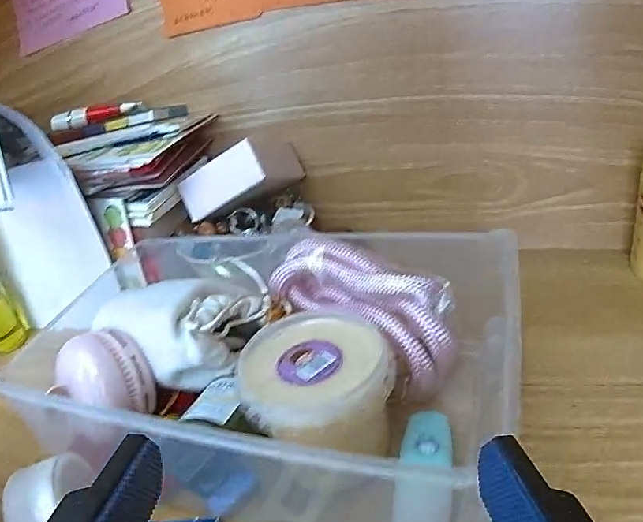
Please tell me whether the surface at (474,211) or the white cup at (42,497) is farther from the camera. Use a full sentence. Ranking the surface at (474,211) and the white cup at (42,497) by depth, the farther comes out as the surface at (474,211).
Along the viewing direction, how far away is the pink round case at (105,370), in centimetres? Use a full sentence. Seen from the camera, the pink round case at (105,370) lies at a depth of 23.3 centimeters.
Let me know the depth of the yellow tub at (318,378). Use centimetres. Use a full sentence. The camera depth at the yellow tub at (318,378) is 19.6 centimeters.
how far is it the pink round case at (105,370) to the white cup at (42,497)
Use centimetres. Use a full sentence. Between the pink round case at (105,370) and the white cup at (42,497), the distance is 8.1 centimeters.
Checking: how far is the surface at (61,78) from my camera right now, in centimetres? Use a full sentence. The estimated depth of the surface at (61,78) from the camera is 42.2 centimeters.
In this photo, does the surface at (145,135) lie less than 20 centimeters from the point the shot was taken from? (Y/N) N
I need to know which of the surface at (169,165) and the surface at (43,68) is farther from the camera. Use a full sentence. Comparing the surface at (43,68) and the surface at (169,165), the more distant object is the surface at (43,68).
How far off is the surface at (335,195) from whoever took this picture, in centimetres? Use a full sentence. The surface at (335,195) has a depth from the camera of 41.3 centimeters.
